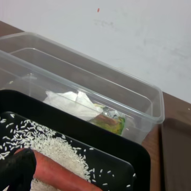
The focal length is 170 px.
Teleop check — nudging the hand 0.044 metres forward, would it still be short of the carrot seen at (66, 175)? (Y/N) Y
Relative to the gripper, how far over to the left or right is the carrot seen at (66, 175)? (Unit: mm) Around 64 millimetres left.
